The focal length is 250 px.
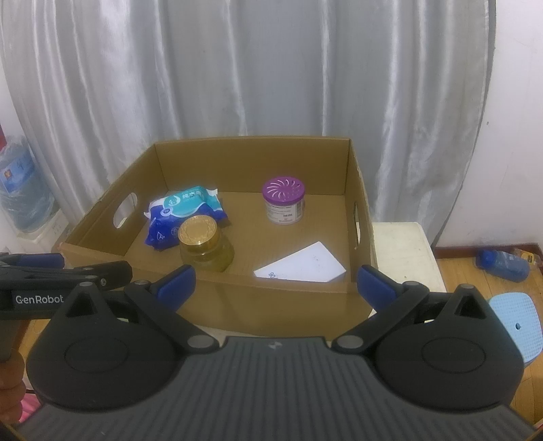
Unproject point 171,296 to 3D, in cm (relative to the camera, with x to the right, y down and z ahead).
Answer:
(-4.9, 3.3, 10.1)

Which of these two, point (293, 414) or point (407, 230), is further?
point (407, 230)

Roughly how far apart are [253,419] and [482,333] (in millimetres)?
64

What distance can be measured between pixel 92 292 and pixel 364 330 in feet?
0.303

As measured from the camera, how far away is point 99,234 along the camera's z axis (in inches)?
10.47

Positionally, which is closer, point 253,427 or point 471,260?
point 253,427

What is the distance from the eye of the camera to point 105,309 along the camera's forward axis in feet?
0.206

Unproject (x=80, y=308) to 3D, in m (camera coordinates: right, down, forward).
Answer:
(-0.074, 0.032, 0.067)

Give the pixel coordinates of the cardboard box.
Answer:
(278,299)

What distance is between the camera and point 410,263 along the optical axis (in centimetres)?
34.8

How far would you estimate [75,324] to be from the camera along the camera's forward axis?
5.2 centimetres

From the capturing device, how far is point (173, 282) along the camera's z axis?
106 mm

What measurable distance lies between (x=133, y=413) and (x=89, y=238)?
0.302 metres

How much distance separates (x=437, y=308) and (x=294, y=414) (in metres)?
0.071

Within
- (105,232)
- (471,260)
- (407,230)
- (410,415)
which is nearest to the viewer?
(410,415)

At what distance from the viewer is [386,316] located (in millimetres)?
72

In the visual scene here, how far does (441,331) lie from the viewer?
5.5 centimetres

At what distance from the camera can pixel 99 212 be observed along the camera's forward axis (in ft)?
0.869
